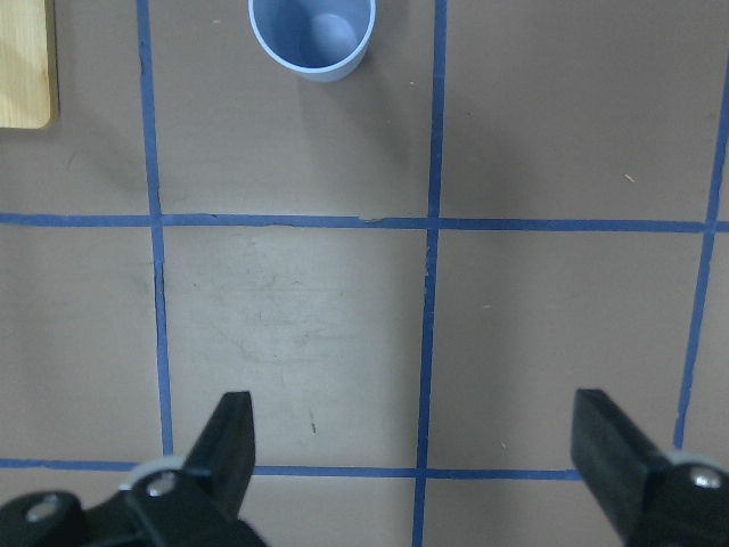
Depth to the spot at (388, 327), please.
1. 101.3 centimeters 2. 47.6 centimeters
2
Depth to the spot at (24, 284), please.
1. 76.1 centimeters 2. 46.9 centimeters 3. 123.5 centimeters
2
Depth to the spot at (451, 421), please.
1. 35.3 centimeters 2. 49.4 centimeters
2
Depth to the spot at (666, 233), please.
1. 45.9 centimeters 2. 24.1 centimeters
1
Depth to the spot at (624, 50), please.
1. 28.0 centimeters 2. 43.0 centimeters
2
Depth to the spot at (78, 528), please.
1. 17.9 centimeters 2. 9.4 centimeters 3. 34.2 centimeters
2
